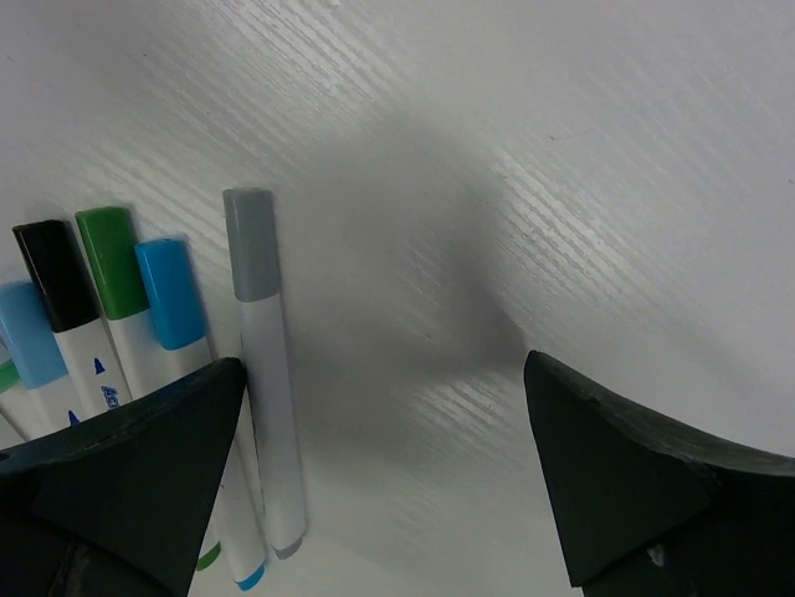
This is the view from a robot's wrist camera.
the pen @ column 246, row 205 range from camera: 13.4 centimetres
the green cap @ column 106, row 226 distance from viewpoint: 13.3 centimetres
the pen @ column 246, row 205 physical width: 1.2 centimetres
the blue cap @ column 175, row 304 maximum length: 3.1 centimetres
